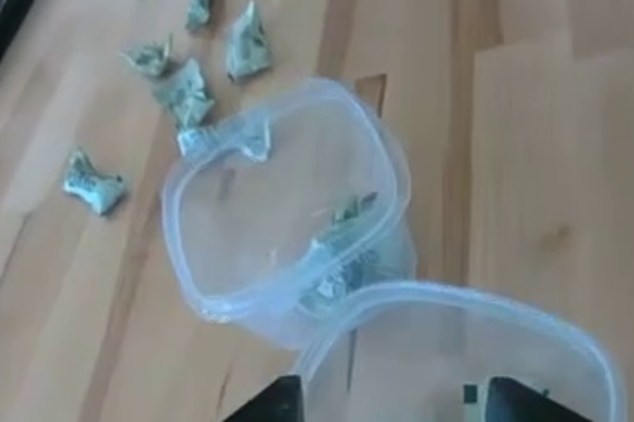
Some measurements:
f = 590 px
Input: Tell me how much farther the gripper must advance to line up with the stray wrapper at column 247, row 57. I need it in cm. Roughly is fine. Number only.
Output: 27
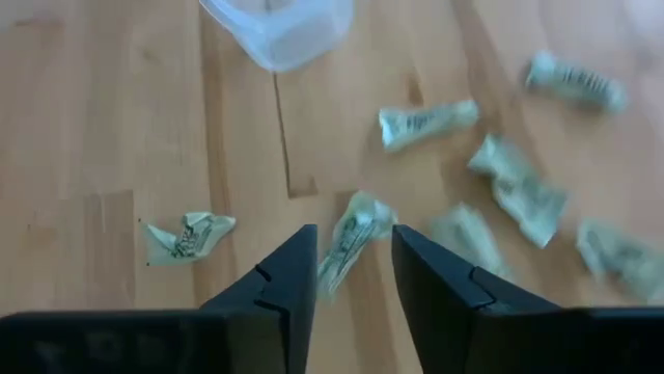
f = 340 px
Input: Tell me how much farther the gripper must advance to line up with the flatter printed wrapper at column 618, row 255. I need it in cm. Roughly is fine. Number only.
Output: 5
